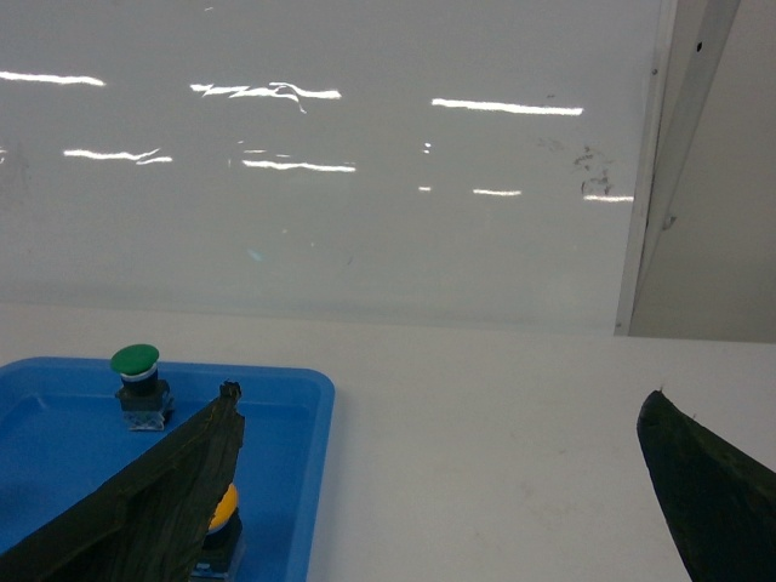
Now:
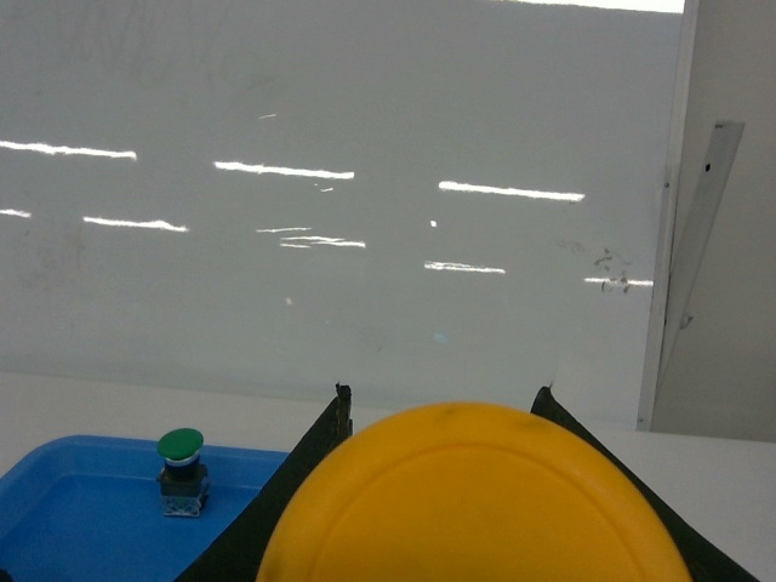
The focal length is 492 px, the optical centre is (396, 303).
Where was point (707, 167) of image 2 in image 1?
[699, 47]
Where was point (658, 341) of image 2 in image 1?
[640, 243]
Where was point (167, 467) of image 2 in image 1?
[125, 383]
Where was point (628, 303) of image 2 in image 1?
[609, 204]
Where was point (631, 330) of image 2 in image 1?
[611, 233]
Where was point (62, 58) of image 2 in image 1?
out of view
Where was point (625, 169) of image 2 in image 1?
[609, 55]
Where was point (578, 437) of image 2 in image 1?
on the gripper
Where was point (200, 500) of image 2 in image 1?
[163, 414]
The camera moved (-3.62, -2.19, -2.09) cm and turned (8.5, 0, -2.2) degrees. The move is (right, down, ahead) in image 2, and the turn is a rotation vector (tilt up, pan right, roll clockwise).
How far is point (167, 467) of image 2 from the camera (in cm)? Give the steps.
Same point in image 1: (125, 383)
Lens distortion: small
Without the rotation = (125, 383) rotated by (-8.5, 0, 2.2) degrees = (111, 449)
Parallax in x = 111 − 167 = -56 px
Pixels from centre = 111 − 396 = -285 px
Depth = (focal length × move right − pixels from centre × move ahead) ÷ parallax = (492 × (-3.62) − (-285) × (-2.09)) ÷ (-56) = (-1781.04 − 595.65) ÷ (-56) = -2376.69 ÷ (-56) = 42.4 cm
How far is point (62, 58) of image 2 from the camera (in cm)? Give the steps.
Same point in image 1: out of view, so can't triangulate
Depth by eye ≈ 62.6 cm
